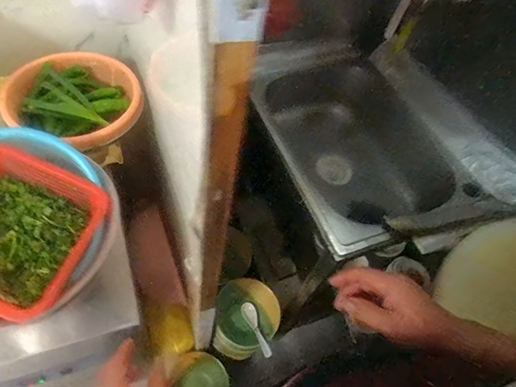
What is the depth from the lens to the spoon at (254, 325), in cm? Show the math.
Edges: (245, 302), (267, 358)
True span across the view ≈ 17.4 cm
Apparent span = √((267 − 245)² + (358 − 302)²) = 60 px
Focal length ≈ 380 px
Distance from the camera = focal length × true span ÷ apparent span = 380 × 17.4 ÷ 60 = 110.2 cm
